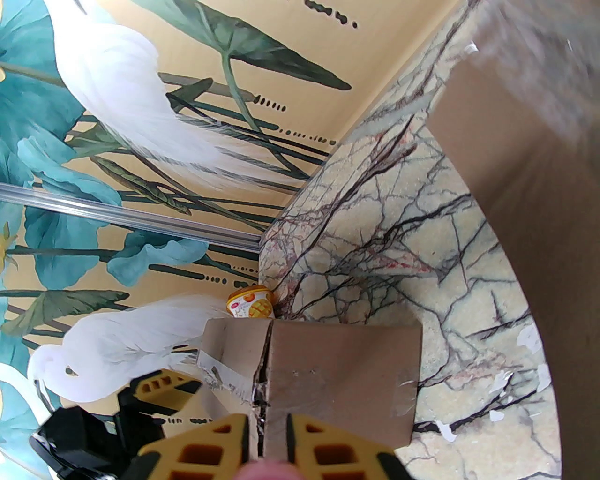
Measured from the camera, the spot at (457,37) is 26.1 centimeters away.
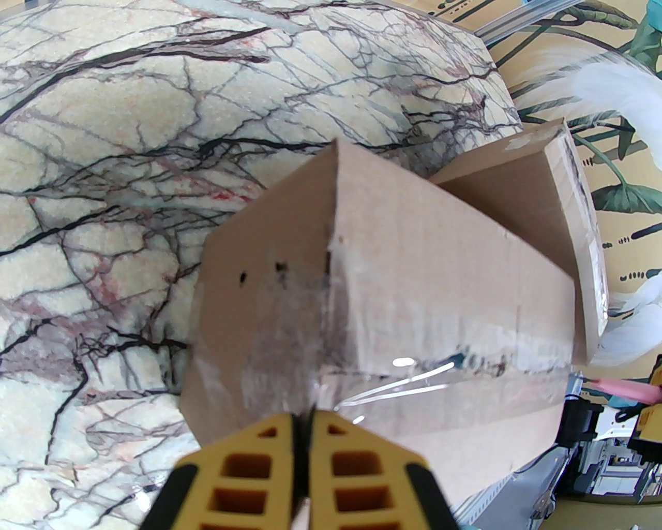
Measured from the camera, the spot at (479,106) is 47.5 centimeters away.
